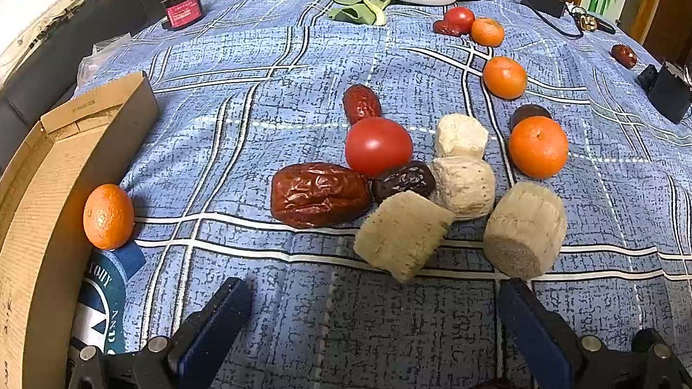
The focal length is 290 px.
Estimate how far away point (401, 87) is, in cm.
18.9
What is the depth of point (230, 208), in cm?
13.2
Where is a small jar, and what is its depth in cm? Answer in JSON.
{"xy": [182, 8], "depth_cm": 28.9}
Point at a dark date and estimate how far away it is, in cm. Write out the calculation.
Location: (403, 181)
Edge pixels: (370, 184), (434, 177)
Apparent size = √((434 - 370)² + (184 - 177)²) = 64 px
True size ≈ 2.7 cm
Depth = focal length · true size / apparent size = 290 · 2.7 / 64 = 12.2 cm
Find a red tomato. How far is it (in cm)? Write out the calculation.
Location: (379, 146)
Edge pixels: (345, 157), (407, 132)
Apparent size = √((407 - 345)² + (157 - 132)²) = 67 px
True size ≈ 3.1 cm
Depth = focal length · true size / apparent size = 290 · 3.1 / 67 = 13.4 cm
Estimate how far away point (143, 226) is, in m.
0.126
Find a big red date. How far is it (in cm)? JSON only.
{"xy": [320, 194], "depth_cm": 11.5}
